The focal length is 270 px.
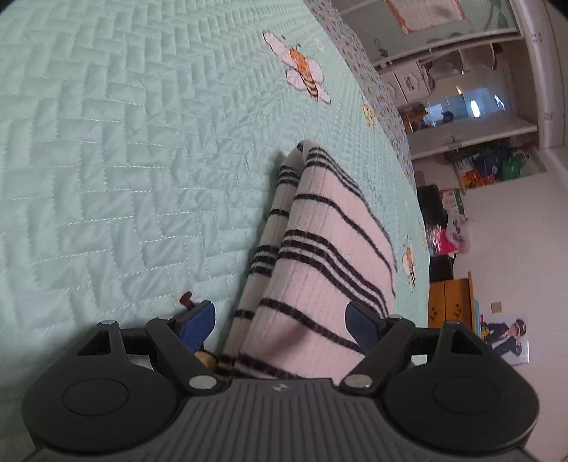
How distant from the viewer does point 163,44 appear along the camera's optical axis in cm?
15.3

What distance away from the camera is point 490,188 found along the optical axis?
6.177 ft

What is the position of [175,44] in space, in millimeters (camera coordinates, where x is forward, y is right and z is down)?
(163, -86, -163)

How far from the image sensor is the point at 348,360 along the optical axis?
0.188 m

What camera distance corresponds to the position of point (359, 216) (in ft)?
0.738

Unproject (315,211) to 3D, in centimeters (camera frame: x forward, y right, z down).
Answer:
(19.0, 2.6, -2.2)

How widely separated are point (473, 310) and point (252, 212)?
1443 mm

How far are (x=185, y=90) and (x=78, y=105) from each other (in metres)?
0.086

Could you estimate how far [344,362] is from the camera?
0.605 ft

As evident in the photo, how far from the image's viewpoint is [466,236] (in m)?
1.790

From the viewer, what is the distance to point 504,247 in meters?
1.550

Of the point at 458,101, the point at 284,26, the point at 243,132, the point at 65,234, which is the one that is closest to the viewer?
the point at 65,234

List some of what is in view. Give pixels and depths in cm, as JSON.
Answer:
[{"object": "mint quilted bedspread", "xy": [107, 142], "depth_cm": 11.6}]

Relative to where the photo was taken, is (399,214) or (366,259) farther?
(399,214)

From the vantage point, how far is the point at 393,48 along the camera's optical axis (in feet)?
5.209

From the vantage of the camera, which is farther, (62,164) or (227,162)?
(227,162)

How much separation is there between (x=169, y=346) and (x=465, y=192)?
2.730 m

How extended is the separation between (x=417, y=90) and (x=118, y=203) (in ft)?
8.065
